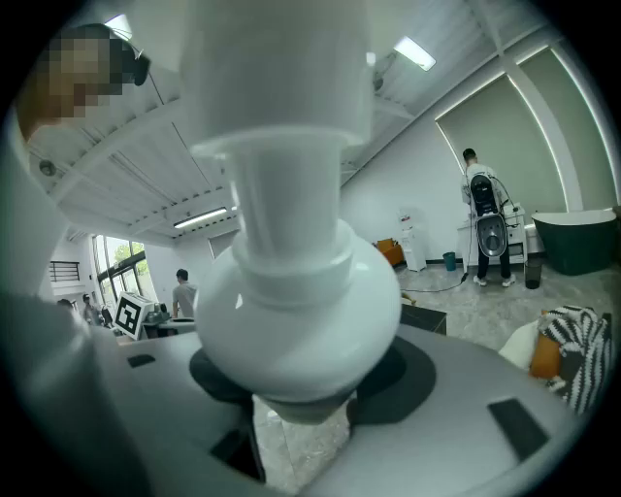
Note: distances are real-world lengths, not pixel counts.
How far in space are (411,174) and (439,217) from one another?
980 mm

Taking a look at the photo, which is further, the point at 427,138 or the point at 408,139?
the point at 408,139

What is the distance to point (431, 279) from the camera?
199.1 centimetres

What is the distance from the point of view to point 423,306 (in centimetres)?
151.4

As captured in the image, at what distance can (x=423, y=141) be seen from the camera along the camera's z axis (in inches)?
73.04

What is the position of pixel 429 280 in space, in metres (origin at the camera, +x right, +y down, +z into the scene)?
(1.999, 0.561, 2.007)

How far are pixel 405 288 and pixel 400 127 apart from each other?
2871 mm

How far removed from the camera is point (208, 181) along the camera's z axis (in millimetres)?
2028

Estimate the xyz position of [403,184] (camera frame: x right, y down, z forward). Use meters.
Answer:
(1.931, -1.271, 2.586)

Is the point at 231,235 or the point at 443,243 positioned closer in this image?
the point at 443,243

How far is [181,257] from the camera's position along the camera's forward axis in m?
3.725

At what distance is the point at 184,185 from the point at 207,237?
8.474ft

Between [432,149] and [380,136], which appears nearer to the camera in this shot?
[432,149]

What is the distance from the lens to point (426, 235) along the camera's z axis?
2.447 metres

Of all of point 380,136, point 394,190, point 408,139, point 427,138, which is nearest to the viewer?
point 427,138

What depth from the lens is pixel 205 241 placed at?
4.004 m

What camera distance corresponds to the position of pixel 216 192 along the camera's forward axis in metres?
2.444

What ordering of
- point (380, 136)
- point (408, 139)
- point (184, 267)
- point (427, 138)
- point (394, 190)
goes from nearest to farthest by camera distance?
point (427, 138) → point (408, 139) → point (380, 136) → point (394, 190) → point (184, 267)

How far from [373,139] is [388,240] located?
2.298 m

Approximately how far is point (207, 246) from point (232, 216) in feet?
3.994

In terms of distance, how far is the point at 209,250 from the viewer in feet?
13.199

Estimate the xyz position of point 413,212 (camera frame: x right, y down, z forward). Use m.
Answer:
(2.119, -0.699, 2.563)

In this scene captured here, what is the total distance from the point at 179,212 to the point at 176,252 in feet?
7.129
